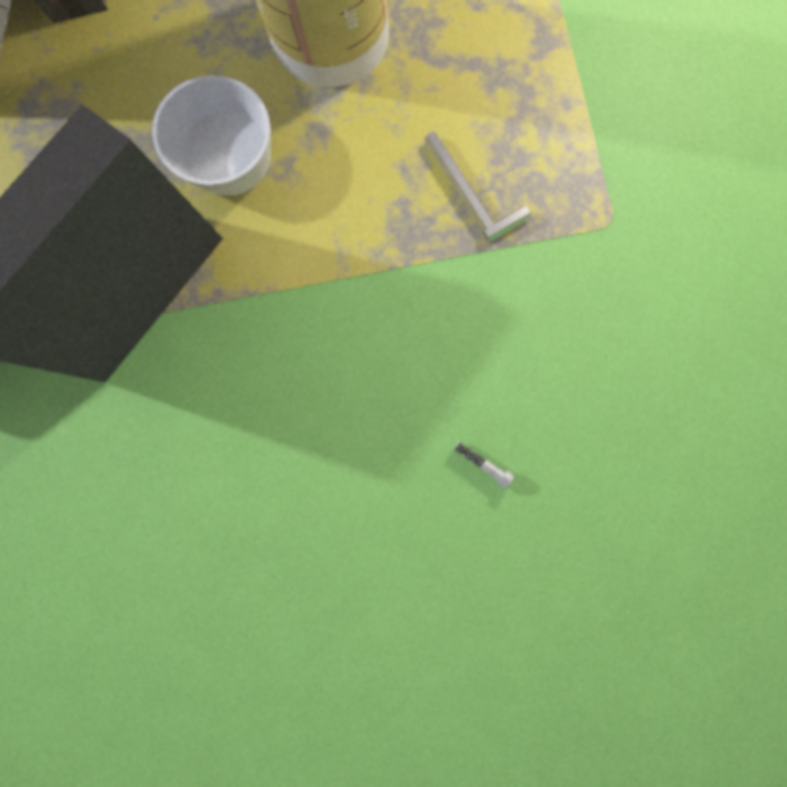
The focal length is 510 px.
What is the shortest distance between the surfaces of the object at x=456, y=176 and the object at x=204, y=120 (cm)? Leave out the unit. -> 8.0
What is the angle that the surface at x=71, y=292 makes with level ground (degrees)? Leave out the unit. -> 90
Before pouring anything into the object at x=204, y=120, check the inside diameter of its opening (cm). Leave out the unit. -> 5.4
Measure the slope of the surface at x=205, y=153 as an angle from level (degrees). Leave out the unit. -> 0
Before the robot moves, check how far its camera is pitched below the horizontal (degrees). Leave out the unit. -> 83
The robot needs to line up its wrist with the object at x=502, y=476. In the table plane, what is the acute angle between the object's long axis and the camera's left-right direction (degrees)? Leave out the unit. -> 35
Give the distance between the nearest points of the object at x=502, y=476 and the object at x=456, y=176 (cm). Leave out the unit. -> 10.7
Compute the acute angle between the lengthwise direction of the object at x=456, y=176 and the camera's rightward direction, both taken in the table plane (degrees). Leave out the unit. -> 59
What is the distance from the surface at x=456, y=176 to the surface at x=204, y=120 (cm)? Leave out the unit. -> 14.0
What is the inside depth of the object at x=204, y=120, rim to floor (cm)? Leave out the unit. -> 1.8
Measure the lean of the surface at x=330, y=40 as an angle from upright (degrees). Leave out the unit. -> 0
